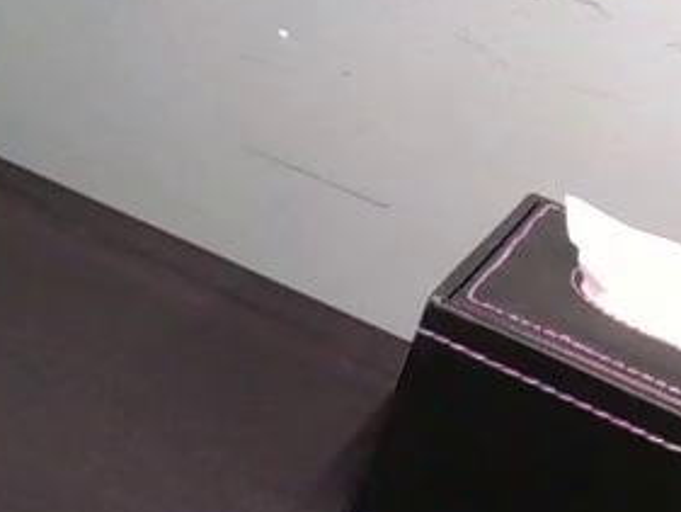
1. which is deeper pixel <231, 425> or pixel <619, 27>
pixel <619, 27>
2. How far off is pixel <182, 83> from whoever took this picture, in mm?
746 mm
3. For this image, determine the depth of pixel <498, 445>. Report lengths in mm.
269 mm
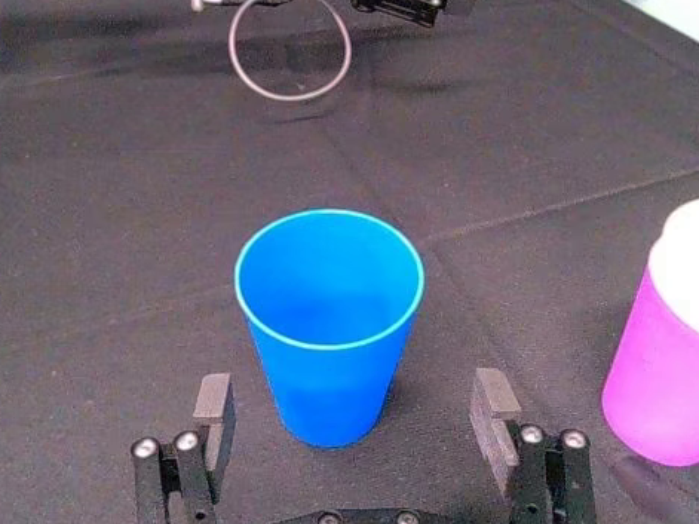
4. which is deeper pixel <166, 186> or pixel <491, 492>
pixel <166, 186>
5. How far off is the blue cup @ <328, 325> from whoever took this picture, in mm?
255 mm
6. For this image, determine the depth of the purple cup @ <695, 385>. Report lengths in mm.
198 mm
